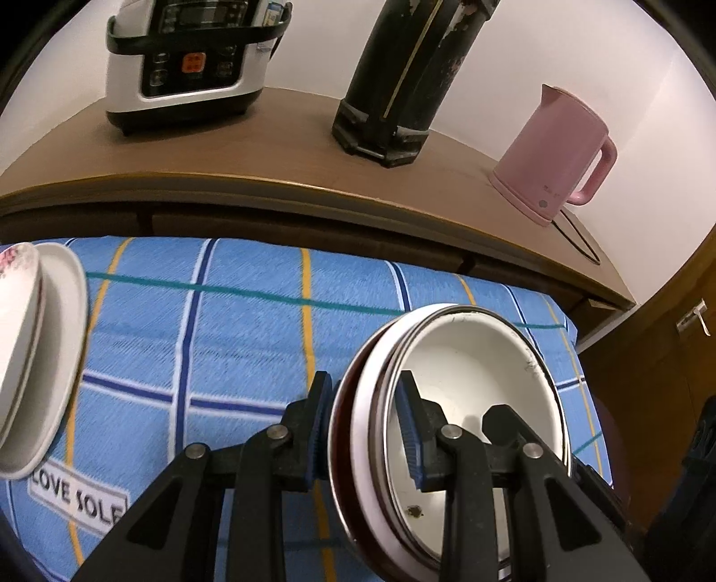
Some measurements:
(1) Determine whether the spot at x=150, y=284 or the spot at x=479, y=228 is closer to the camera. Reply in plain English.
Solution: In the comparison between the spot at x=150, y=284 and the spot at x=479, y=228, the closer to the camera is the spot at x=150, y=284.
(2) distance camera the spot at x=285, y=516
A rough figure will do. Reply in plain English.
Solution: Looking through the camera, the spot at x=285, y=516 is about 11 centimeters away.
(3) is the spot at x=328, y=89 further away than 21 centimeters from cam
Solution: Yes.
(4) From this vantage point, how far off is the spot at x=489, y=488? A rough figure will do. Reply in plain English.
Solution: Relative to the camera, the spot at x=489, y=488 sits at a depth of 5 centimeters.
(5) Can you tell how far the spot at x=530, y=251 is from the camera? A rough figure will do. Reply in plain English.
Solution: The camera sees the spot at x=530, y=251 at a depth of 29 centimeters.
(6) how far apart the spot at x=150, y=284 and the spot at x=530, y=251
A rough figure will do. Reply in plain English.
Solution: The 3D distance between the spot at x=150, y=284 and the spot at x=530, y=251 comes to 39 centimeters.
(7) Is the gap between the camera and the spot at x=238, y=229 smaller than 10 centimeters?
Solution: No.
